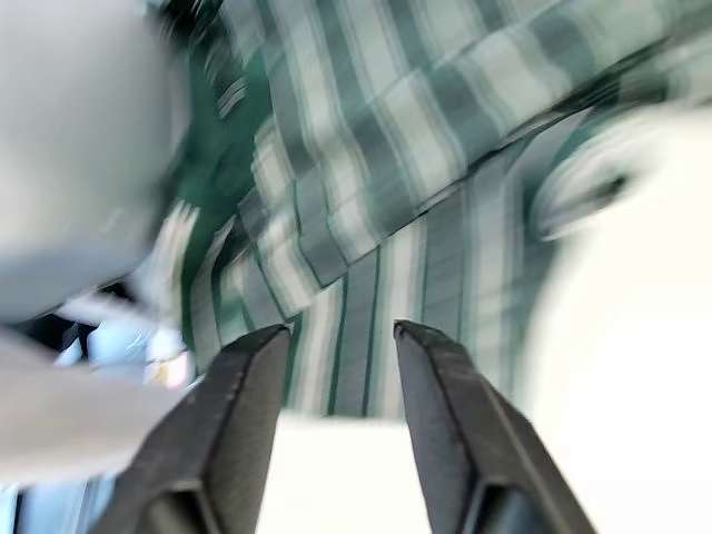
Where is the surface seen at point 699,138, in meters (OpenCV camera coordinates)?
(0.155, -0.068, 0.148)

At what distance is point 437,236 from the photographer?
180 millimetres

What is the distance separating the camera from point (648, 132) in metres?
0.153

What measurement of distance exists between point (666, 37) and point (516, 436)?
0.197m

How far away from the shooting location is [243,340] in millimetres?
80

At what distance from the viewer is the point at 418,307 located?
175 mm

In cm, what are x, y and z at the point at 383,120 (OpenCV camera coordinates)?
(1.7, -9.6, 19.2)

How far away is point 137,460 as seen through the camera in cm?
5.6

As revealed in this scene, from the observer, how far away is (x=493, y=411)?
6.2 centimetres

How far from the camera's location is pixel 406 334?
8.9cm

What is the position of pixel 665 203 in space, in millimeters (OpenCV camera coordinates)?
(138, -38, 148)

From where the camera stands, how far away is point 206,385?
6.7 cm

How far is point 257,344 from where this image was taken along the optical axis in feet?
0.258
